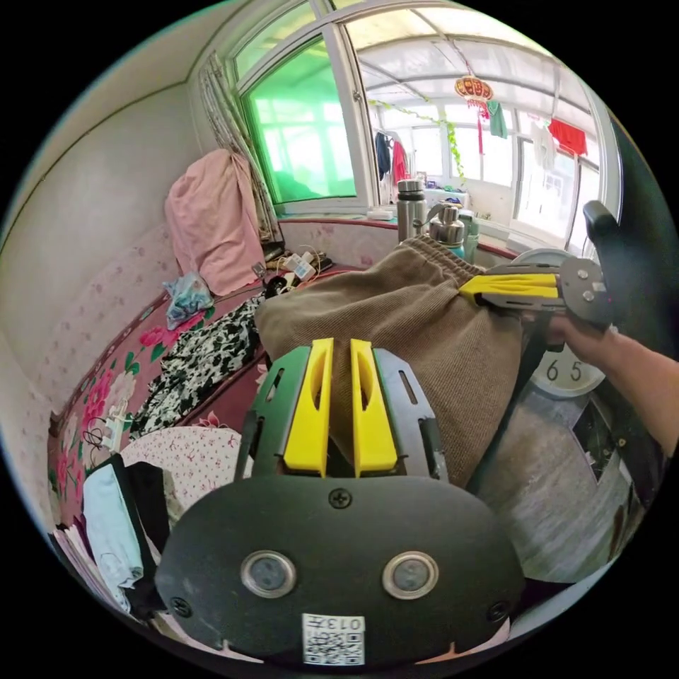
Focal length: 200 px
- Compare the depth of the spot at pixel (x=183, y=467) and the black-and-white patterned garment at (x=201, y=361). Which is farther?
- Probably the black-and-white patterned garment at (x=201, y=361).
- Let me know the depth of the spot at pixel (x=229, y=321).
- 78.5cm, roughly.
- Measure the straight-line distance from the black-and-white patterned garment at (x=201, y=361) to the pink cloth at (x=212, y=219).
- Roughly 87.5cm in a straight line.
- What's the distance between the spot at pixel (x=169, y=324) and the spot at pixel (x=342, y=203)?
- Just about 113.0cm.
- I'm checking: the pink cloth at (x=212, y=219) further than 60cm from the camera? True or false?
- true
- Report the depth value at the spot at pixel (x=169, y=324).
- About 85.2cm from the camera.
